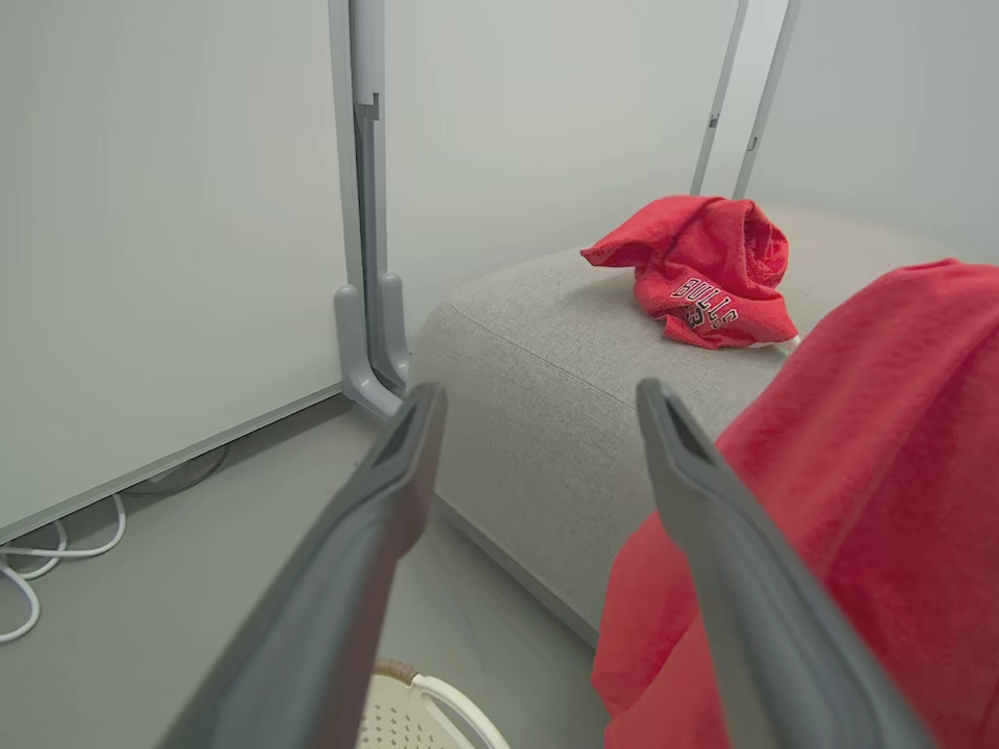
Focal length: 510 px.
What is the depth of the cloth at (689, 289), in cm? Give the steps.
Real span ≈ 13.7 cm
Edges: (688, 195), (690, 343)
Span in pixels = √((690 − 688)² + (343 − 195)²) = 148 px
Depth = focal length × real span ÷ span in pixels = 510 × 13.7 ÷ 148 = 47.2 cm
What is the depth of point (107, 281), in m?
0.508
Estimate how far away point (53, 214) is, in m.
0.452
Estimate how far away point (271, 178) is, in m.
0.599
